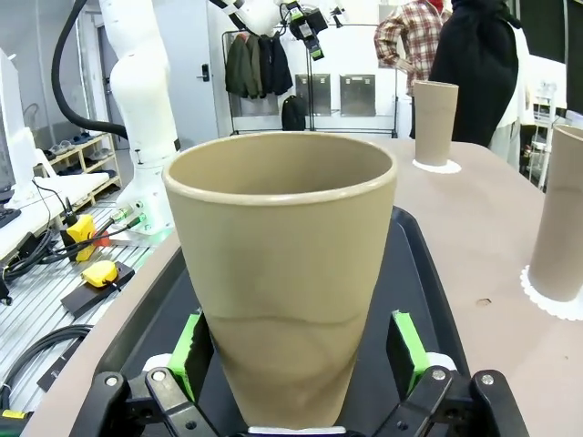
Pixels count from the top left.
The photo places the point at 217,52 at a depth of 3.4 m.
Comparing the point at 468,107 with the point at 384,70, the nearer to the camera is the point at 468,107.
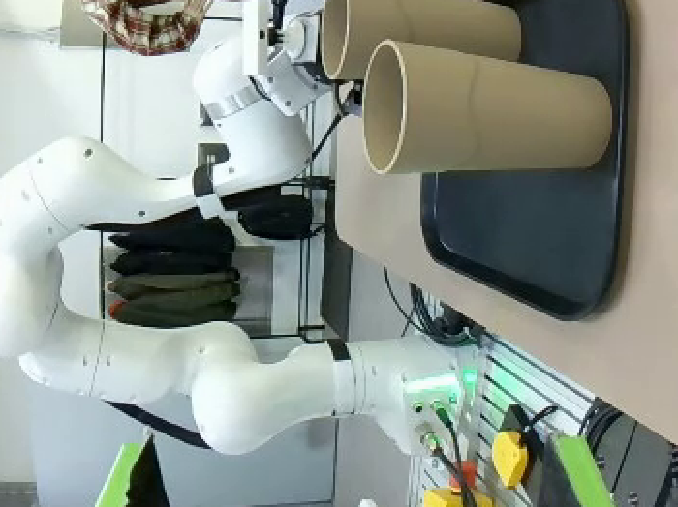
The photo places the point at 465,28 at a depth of 0.5 m.
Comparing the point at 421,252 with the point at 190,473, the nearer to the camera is the point at 421,252.
